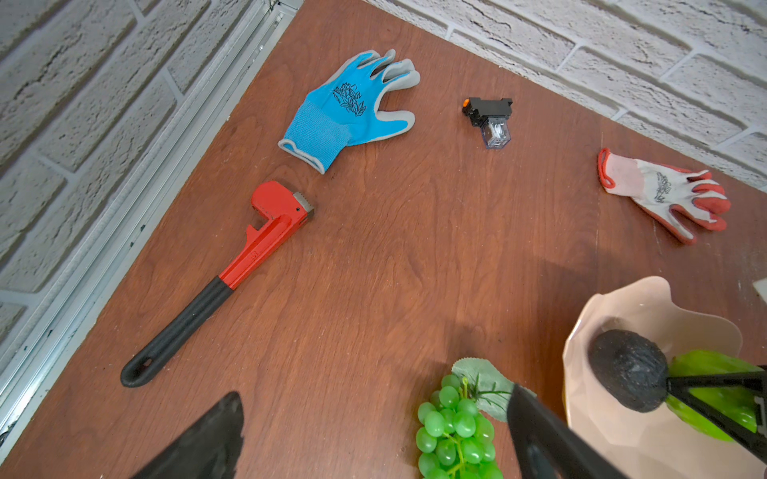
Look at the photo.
Tell me how much farther the gripper must advance to line up with the red pipe wrench at (249,256). Use centimetres.
18.2
Hey, is the dark bumpy avocado-like fruit at (626,369) within 50 centimetres of your fingertips right now? Reply YES or NO.
YES
For alignment with the red pipe wrench at (249,256), would you move the gripper left or right?
left
